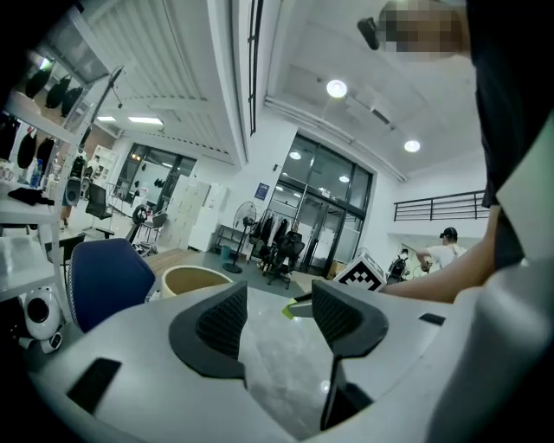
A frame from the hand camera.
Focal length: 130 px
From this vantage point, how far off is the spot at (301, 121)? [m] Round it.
3.70 m

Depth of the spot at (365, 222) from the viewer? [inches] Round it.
174 in

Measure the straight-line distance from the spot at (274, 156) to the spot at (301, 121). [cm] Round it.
158 cm

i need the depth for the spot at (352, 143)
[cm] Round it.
396 cm

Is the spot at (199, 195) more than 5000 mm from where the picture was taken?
No

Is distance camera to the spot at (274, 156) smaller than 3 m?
No

